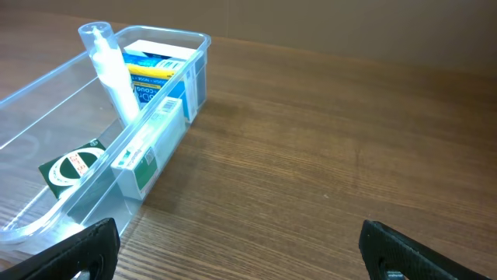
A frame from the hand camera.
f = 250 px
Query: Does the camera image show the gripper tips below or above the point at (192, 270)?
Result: Above
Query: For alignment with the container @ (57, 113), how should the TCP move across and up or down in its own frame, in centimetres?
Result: Left by 22.8 centimeters, down by 2.6 centimeters
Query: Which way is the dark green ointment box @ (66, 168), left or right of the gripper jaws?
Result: Left
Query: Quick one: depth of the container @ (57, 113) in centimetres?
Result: 30.0 centimeters
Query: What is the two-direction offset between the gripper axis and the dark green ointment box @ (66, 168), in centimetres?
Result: Left by 18.8 centimeters, down by 6.5 centimeters
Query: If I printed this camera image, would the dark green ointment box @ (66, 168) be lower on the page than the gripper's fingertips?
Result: No
